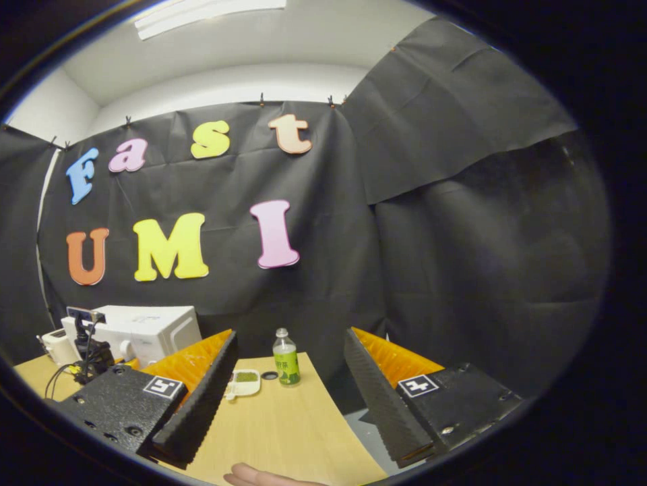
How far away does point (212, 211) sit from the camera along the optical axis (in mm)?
789

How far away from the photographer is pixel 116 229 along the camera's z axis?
622mm

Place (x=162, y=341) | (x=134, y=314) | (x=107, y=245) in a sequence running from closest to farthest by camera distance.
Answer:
(x=162, y=341) < (x=134, y=314) < (x=107, y=245)

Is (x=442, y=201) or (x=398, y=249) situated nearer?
(x=442, y=201)

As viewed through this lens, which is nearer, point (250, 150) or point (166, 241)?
point (166, 241)

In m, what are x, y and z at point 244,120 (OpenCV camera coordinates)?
(-0.372, -0.726, 0.887)

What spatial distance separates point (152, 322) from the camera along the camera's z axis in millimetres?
394

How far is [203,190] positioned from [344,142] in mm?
701

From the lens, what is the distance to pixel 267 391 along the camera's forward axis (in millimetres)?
432

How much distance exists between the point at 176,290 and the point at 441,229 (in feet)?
3.27

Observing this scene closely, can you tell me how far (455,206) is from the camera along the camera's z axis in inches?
21.45

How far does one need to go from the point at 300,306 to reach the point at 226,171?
722mm

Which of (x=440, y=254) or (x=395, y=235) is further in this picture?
(x=395, y=235)

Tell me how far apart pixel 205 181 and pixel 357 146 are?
28.47 inches

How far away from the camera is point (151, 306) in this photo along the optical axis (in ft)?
2.13

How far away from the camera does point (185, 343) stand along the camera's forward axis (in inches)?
17.79

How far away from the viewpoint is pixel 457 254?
0.55m

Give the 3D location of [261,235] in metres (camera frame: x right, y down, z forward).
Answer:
(-0.234, -0.034, 0.798)

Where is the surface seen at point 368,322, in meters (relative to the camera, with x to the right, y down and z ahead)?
(0.206, 0.379, 0.848)

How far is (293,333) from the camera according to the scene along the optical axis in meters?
0.78

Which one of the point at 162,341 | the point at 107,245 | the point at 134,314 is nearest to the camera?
the point at 162,341

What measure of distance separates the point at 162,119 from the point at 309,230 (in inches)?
42.27

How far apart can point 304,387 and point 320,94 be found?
5.443ft
